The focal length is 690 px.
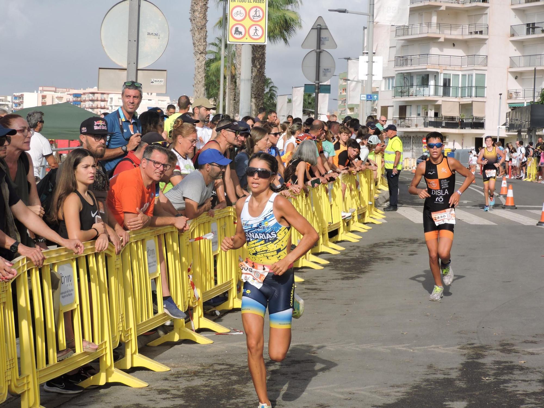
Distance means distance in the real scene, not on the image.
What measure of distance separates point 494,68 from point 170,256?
73.4m

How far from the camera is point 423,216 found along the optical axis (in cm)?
889

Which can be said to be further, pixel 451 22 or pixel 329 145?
pixel 451 22

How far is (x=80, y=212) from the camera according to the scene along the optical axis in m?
5.47

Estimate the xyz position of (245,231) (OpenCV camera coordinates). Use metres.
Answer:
(-0.20, 0.21, 5.24)

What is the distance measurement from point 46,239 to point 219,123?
13.2ft

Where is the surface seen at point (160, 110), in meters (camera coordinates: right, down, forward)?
(-1.69, -1.42, 10.54)

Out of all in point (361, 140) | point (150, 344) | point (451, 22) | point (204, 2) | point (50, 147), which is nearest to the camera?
point (150, 344)

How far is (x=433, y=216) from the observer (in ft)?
29.2

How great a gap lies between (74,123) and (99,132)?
14387 millimetres

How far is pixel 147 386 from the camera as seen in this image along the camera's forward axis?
5.38m

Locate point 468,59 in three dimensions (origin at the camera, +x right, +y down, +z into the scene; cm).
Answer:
(2116, -1559, 7475)

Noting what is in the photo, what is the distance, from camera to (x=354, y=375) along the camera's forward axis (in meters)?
5.60

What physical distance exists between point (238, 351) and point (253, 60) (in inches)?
1083

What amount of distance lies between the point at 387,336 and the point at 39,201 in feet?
11.5

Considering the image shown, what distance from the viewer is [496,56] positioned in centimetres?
7388

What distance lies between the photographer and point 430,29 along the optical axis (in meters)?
73.2

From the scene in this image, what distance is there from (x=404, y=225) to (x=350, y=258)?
4561 millimetres

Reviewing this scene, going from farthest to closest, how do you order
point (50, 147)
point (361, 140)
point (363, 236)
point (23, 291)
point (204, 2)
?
point (204, 2) → point (361, 140) → point (363, 236) → point (50, 147) → point (23, 291)

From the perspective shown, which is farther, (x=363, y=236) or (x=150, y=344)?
(x=363, y=236)

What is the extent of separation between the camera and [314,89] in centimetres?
1673

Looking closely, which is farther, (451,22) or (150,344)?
(451,22)

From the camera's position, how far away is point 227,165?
7.36 m
